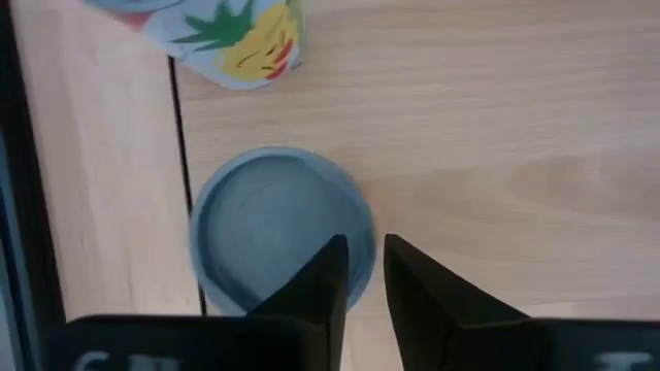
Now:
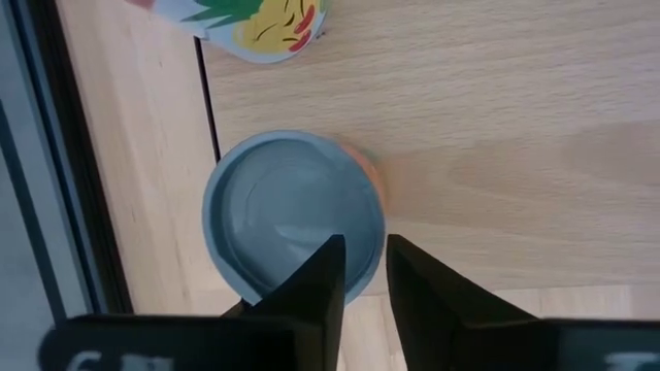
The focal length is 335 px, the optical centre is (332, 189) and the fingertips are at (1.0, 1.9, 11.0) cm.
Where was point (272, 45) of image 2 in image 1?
[251, 73]
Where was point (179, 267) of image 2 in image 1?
[130, 294]
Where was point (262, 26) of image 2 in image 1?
[244, 53]
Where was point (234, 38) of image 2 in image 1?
[215, 63]
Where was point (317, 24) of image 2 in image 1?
[293, 56]
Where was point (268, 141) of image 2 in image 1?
[259, 158]
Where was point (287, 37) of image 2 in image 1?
[265, 66]
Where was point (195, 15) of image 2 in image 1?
[183, 38]
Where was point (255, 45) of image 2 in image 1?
[234, 72]
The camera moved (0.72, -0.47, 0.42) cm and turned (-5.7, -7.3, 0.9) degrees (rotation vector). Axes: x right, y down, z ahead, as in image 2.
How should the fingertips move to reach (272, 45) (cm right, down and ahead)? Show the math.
Match in image 1: (251, 73)
Lens distortion: small
With the camera's turn undone = (251, 73) rotated by (5.7, 7.3, -0.9) degrees = (291, 38)
Disparity in x = 291 - 272 = 19 px
Pixels from centre = 291 - 332 = -41 px
Depth = (focal length * move right - pixels from centre * move ahead) / disparity = (335 * 0.72 - (-41) * 0.42) / 19 = (241.2 - (-17.22)) / 19 = 258.42 / 19 = 13.6 cm
Right of the camera = (x - centre x) * depth / focal length = (272 - 332) * 13.6 / 335 = -2.4 cm
Down from the camera = (y - centre y) * depth / focal length = (45 - 189) * 13.6 / 335 = -5.8 cm
From the fingertips = (right, down, depth) - fingertips = (-2.4, -5.8, 13.6) - (1.0, 1.9, 11.0) = (-3.4, -7.7, 2.6) cm
Would the fingertips close on that exact spot? no
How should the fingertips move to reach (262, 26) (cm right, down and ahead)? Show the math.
Match in image 1: (244, 53)
Lens distortion: small
With the camera's turn undone = (244, 53) rotated by (5.7, 7.3, -0.9) degrees = (283, 18)
Disparity in x = 283 - 262 = 21 px
Pixels from centre = 283 - 332 = -49 px
Depth = (focal length * move right - pixels from centre * move ahead) / disparity = (335 * 0.72 - (-49) * 0.42) / 21 = (241.2 - (-20.58)) / 21 = 261.78 / 21 = 12.5 cm
Right of the camera = (x - centre x) * depth / focal length = (262 - 332) * 12.5 / 335 = -2.6 cm
Down from the camera = (y - centre y) * depth / focal length = (26 - 189) * 12.5 / 335 = -6.1 cm
From the fingertips = (right, down, depth) - fingertips = (-2.6, -6.1, 12.5) - (1.0, 1.9, 11.0) = (-3.6, -8.0, 1.5) cm
Would the fingertips close on that exact spot? no
